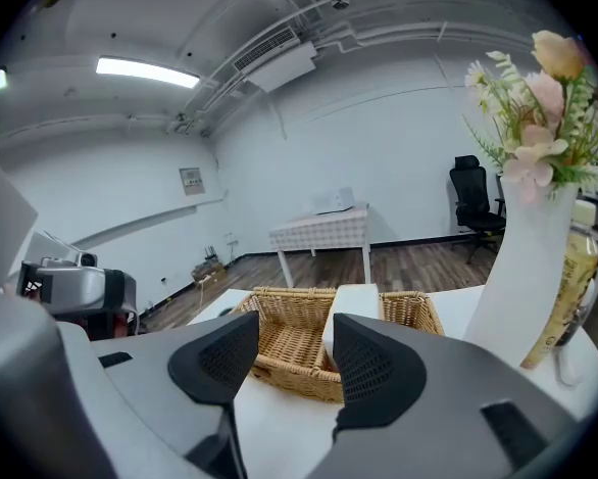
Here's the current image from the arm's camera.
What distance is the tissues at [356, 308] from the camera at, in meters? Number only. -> 0.169
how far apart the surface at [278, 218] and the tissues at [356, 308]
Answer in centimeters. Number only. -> 259.5
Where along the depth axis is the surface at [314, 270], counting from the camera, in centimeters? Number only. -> 207.6
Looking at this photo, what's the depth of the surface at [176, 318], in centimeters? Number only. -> 158.6
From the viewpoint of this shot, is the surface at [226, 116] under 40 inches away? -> no
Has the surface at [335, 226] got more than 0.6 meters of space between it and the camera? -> yes
